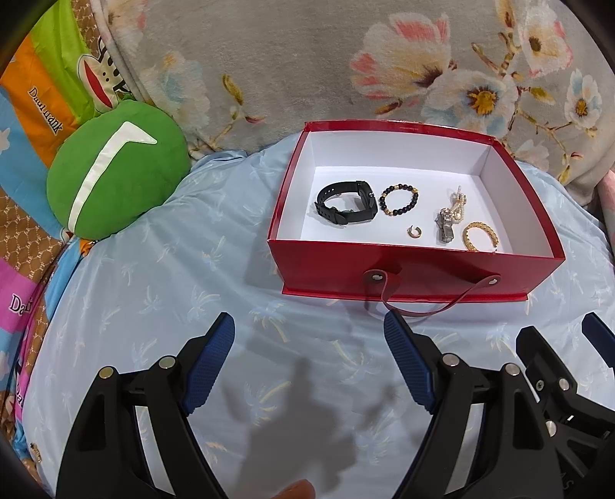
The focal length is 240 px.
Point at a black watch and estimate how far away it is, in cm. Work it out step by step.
Pixel: (361, 187)
Edge pixels: (316, 208), (374, 197)
Apparent size = √((374 − 316)² + (208 − 197)²) = 59 px
Physical size ≈ 7.8 cm
Distance = focal length × physical size ÷ apparent size = 240 × 7.8 ÷ 59 = 31.7 cm
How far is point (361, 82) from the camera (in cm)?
32.8
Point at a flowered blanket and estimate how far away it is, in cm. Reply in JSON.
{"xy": [310, 76], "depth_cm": 33.2}
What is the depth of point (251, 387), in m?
0.193
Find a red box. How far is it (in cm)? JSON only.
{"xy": [321, 258], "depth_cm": 20.3}
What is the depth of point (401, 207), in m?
0.318
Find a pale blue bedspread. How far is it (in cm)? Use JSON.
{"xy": [310, 397], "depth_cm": 18.4}
